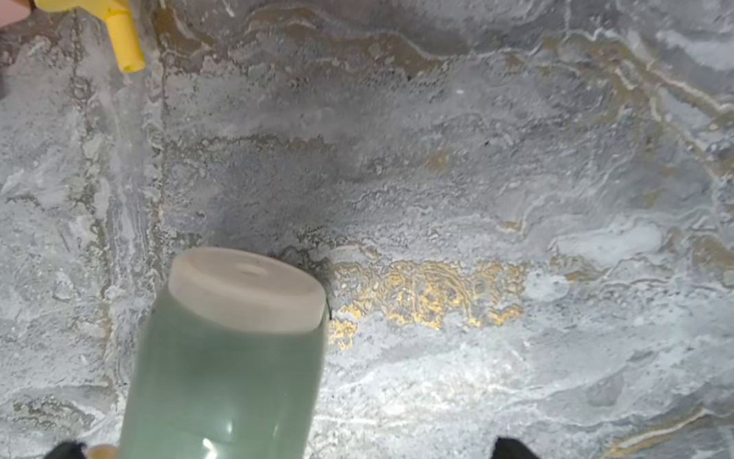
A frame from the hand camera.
How far back from the lens is pixel 204,93? Give it in metres. No need to be exact. Return JSON. -> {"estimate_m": 0.19}
Depth reading at pixel 171,205? Give it in metres. No need to be exact. Return JSON. -> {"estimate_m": 0.20}
Distance of pixel 525,228 from camera < 0.5 meters? Return JSON. -> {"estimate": true}
Looking at this photo, is pixel 692,274 farther from the camera than pixel 516,454? Return JSON. -> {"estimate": true}
Distance between pixel 171,205 and pixel 615,96 please
Give it in metres. No need to be exact. Return JSON. -> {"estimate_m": 0.19}
Please estimate how far pixel 204,93 lies from pixel 355,31. Give it in metres. No need to be exact. Return JSON. -> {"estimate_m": 0.07}
Tell me the distance from the camera to pixel 615,96. Give it in metres. No need to be exact. Return JSON. -> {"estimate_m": 0.20}
